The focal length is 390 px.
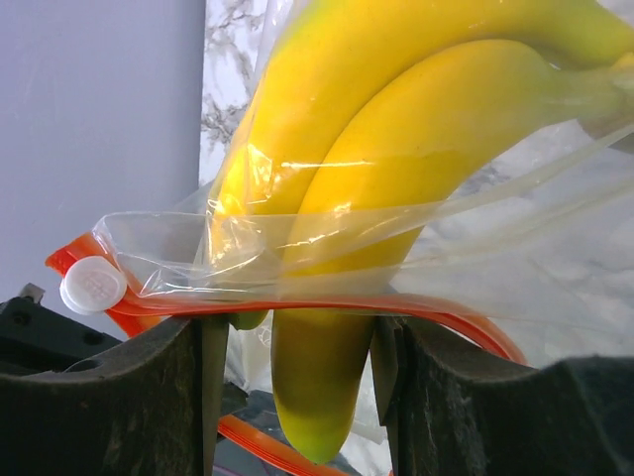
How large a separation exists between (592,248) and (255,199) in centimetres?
25.4

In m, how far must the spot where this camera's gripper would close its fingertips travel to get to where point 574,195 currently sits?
0.221

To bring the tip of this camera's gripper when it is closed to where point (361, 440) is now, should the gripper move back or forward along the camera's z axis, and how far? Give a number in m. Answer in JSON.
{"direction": "forward", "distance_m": 0.313}

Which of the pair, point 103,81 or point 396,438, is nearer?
point 396,438

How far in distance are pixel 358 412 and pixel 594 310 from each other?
28.6 centimetres

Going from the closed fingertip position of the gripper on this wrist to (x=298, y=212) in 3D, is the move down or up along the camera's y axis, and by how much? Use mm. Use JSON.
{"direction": "up", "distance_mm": 26}

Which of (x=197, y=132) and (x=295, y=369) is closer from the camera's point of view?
(x=295, y=369)

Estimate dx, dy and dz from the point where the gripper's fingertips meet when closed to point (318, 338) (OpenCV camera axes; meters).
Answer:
(0.007, 0.011, -0.032)

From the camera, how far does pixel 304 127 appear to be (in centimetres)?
9.8

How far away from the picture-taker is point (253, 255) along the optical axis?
11.2 cm

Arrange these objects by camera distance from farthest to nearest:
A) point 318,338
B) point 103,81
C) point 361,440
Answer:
1. point 103,81
2. point 361,440
3. point 318,338

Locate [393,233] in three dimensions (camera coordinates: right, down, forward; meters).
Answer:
(0.020, -0.002, 0.102)

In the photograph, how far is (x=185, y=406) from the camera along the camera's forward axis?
0.300 feet

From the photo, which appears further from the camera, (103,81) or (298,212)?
(103,81)

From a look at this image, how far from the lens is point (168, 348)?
8.4 cm

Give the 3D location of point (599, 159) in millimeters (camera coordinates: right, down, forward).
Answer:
(183, -53, 251)

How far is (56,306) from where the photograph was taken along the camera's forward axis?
2.155 feet

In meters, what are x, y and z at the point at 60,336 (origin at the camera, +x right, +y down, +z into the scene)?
(-0.125, 0.047, 0.187)

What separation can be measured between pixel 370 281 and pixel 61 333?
0.165 metres

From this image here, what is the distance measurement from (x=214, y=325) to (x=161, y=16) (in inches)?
25.23

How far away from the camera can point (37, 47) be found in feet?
1.693

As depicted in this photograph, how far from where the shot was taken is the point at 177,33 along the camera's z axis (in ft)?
2.032

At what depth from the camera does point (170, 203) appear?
72.3cm

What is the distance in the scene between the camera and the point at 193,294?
122 mm

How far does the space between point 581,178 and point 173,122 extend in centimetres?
61.2

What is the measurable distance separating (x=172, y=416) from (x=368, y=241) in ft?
0.201

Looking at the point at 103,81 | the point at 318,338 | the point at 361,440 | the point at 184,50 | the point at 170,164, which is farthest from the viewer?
the point at 170,164
